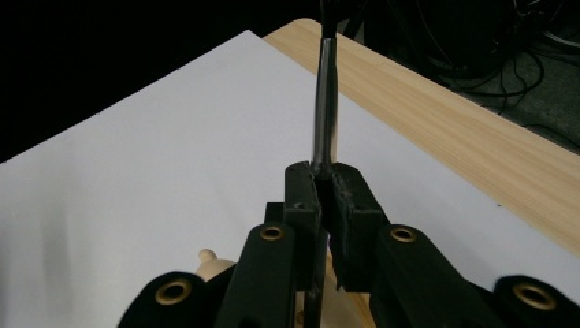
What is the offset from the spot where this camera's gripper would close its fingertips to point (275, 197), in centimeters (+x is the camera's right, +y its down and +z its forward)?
(-2.1, 2.3, 15.3)

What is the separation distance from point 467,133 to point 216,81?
0.302 meters

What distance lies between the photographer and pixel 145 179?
1.033 feet

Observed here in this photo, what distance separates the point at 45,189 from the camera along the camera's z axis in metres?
0.340

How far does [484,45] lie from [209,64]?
45.29 inches

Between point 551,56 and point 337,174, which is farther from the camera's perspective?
point 551,56

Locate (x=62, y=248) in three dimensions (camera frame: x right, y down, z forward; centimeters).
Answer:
(-21.9, 8.1, 28.4)

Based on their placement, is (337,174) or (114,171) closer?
(337,174)

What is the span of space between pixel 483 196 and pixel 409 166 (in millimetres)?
59

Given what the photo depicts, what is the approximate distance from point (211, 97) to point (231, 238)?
0.657 feet

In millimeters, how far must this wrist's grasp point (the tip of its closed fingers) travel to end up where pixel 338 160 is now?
169

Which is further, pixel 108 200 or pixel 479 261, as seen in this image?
pixel 108 200

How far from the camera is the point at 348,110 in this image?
313 mm

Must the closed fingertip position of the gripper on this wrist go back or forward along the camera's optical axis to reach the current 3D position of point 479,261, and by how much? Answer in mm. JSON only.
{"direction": "forward", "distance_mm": 89}

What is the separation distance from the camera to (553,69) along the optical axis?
1.178m

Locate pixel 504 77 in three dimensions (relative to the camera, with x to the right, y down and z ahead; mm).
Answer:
(880, -356, 1211)

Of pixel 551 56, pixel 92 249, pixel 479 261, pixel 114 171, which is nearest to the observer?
pixel 479 261

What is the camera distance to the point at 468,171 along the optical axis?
10.52 inches

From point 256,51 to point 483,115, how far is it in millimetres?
293

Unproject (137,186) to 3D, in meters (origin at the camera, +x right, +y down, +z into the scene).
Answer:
(-0.160, 0.024, 0.312)

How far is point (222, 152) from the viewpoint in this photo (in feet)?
1.032

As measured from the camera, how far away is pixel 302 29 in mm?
468

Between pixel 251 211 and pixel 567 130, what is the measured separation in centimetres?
124.6

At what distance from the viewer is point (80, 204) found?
12.35 inches

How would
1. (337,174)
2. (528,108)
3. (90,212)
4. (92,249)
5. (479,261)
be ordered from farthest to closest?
(528,108)
(90,212)
(92,249)
(479,261)
(337,174)

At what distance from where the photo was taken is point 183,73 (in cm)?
42.7

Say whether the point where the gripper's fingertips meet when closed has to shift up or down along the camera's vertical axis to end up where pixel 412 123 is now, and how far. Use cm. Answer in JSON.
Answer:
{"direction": "up", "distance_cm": 4.9}
